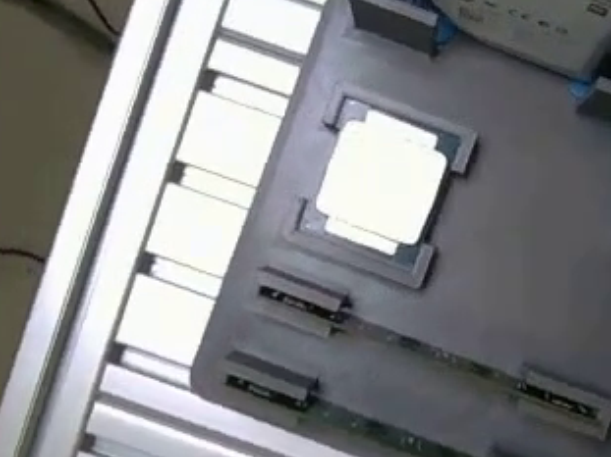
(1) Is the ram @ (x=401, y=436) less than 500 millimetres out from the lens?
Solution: yes
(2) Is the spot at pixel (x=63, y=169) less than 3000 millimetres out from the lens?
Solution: yes
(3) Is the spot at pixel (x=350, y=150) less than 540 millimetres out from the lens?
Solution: yes
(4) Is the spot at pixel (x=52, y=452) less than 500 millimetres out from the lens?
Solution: yes
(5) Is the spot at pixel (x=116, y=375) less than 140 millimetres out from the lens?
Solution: no
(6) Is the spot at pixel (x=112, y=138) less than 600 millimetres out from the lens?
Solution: yes
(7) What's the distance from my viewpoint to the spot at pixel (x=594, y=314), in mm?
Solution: That's 293 millimetres.
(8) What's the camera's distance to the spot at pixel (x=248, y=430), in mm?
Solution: Depth: 321 millimetres.
